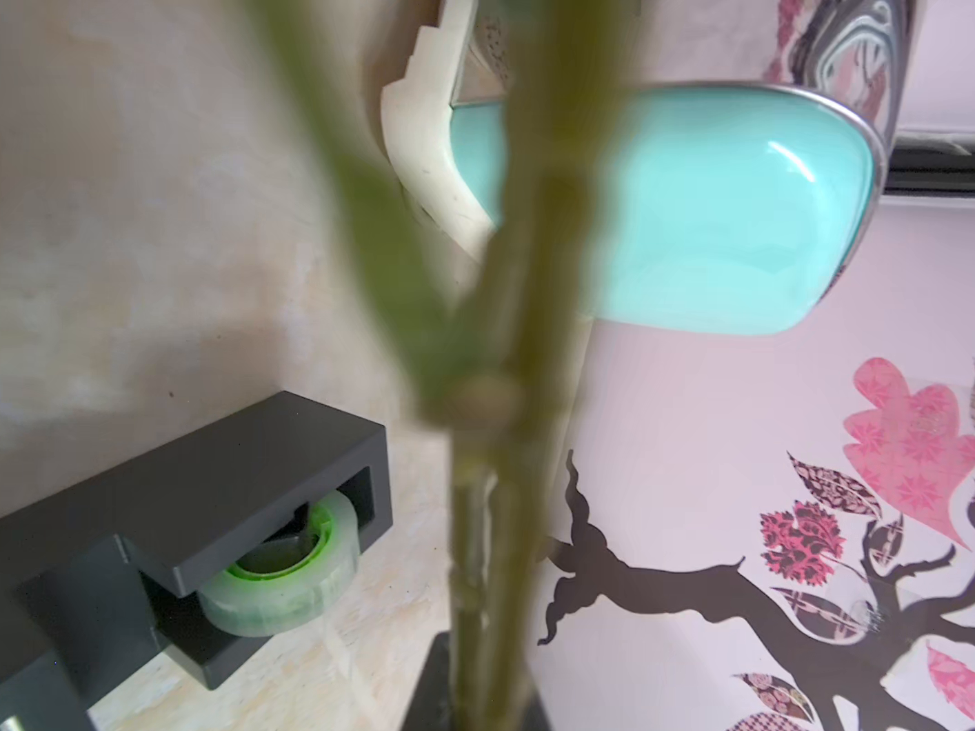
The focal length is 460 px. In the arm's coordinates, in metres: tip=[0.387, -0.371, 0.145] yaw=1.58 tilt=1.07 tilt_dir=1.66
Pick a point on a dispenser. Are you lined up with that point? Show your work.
Dispenser: pixel (145, 574)
Spot straight below the gripper: (243, 544)
Gap right in the picture: about -0.015 m
Gap up in the picture: about -0.007 m
Picture right, in the arm's axes = (cos(yaw), sin(yaw)) = (cos(1.58), sin(1.58)) = (-0.009, 1.000)
Picture up, in the arm's axes = (-sin(yaw), cos(yaw)) = (-1.000, -0.009)
Move = gap right * picture right + gap up * picture up = -0.015 * (-0.009, 1.000) + (-0.007) * (-1.000, -0.009) = (0.007, -0.015) m
Goal = tip + move = (0.387, -0.371) + (0.007, -0.015) = (0.394, -0.386) m
Distance to move = sqrt(0.007^2 + (-0.015)^2) = 0.017 m
Lined up (within 0.02 m)? 0.017 < 0.02, so yes
